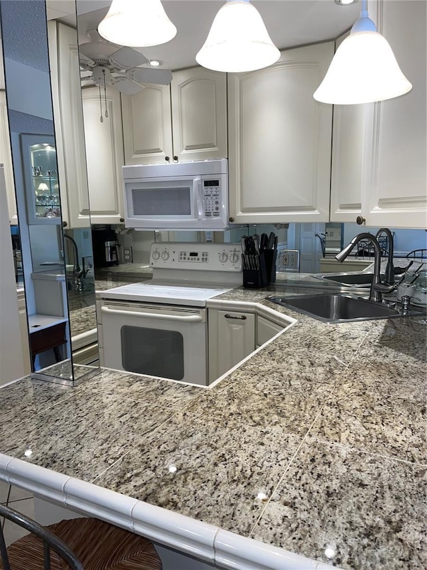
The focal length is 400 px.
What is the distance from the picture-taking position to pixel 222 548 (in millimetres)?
589

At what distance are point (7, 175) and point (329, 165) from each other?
248cm

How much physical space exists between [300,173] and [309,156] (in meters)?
0.11

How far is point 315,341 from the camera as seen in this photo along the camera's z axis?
153cm

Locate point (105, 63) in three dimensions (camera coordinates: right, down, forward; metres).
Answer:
(-0.56, -1.14, 2.05)

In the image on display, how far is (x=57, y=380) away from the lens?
1.14 m

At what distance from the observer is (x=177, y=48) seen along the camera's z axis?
2.35m

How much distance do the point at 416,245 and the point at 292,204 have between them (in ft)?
2.80

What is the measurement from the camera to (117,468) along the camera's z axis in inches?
29.6

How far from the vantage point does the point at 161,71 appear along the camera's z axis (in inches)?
83.2

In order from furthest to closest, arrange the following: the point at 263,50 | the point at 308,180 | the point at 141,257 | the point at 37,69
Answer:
1. the point at 141,257
2. the point at 308,180
3. the point at 263,50
4. the point at 37,69

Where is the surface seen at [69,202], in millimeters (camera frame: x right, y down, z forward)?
(-385, -220, 1071)

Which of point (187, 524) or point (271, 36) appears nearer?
point (187, 524)

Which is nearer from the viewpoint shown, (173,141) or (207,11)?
(207,11)

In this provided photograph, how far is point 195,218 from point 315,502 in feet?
7.13

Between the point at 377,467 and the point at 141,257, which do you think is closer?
the point at 377,467

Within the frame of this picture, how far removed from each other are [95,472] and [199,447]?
0.67ft

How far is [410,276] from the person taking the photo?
6.81 ft

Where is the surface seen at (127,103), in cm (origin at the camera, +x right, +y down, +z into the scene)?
(-60, -127, 280)

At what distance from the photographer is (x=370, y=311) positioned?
2.12m

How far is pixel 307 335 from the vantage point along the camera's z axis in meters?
1.62

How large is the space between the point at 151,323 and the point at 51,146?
1.70 metres

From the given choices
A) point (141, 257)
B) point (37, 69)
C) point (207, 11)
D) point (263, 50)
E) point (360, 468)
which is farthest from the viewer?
point (141, 257)
